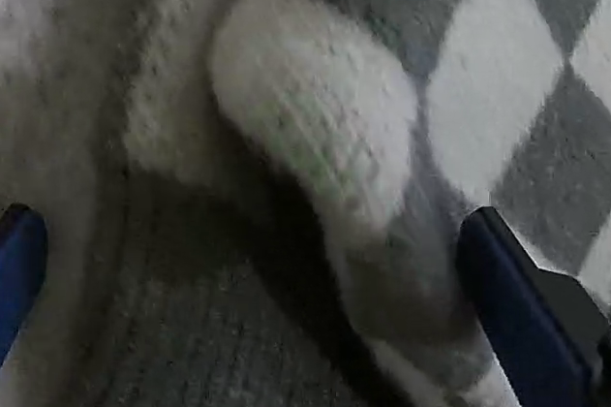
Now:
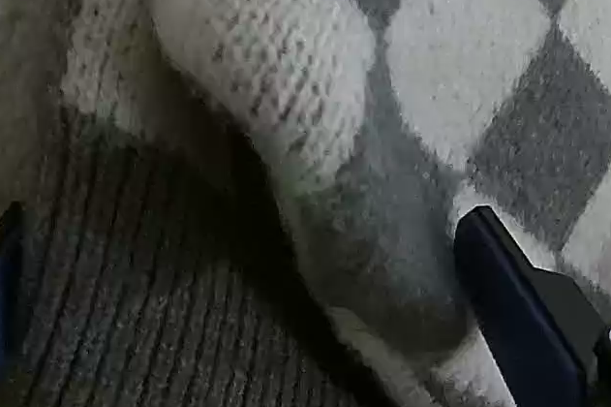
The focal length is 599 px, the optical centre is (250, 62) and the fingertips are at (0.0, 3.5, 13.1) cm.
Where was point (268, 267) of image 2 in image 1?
[311, 303]
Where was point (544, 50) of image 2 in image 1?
[558, 88]
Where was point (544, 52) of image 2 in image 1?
[558, 90]
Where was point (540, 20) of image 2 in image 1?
[556, 61]
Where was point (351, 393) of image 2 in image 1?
out of view
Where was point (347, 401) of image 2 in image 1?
out of view
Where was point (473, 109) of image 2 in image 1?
[495, 150]
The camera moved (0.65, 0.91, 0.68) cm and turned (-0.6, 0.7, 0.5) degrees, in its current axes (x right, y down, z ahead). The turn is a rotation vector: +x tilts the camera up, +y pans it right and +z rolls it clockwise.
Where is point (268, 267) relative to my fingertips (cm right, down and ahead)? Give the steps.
In image 1: (311, 303)
Lens distortion: too large to triangulate
Estimated depth ~ 10.8 cm
Right of the camera ~ 0.3 cm
Down from the camera ~ 3.9 cm
Offset = (right, down, depth) - fingertips = (0.3, 3.9, 10.8) - (0.0, 3.5, 13.1) = (0.3, 0.4, -2.3) cm
Between the fingers? yes
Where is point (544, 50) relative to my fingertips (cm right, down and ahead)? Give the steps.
In image 1: (558, 88)
Lens distortion: too large to triangulate
Estimated depth ~ 12.7 cm
Right of the camera ~ 6.8 cm
Down from the camera ~ -0.3 cm
Offset = (right, down, depth) - fingertips = (6.8, -0.3, 12.7) - (0.0, 3.5, 13.1) = (6.8, -3.8, -0.4) cm
Between the fingers? no
